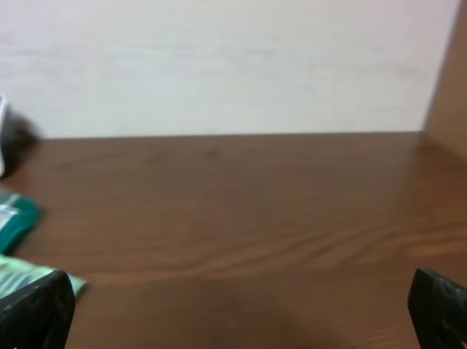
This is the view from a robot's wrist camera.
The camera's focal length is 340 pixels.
The gap between the jaw tips and the pale green packet is about 0.261 m.
